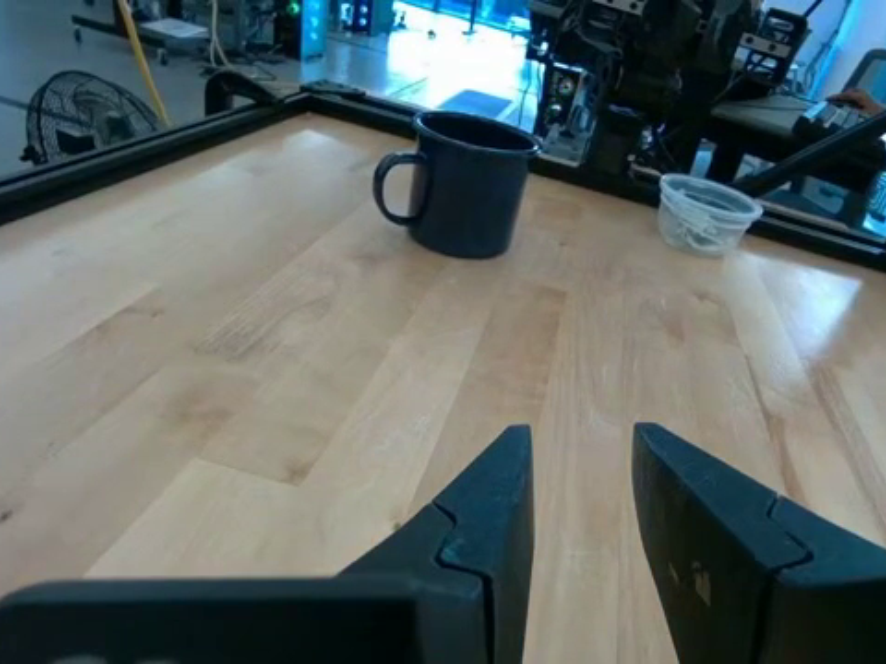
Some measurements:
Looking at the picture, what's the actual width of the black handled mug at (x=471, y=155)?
I'd estimate 10.9 cm.
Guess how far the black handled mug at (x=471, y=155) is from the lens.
It's about 43.1 cm away.
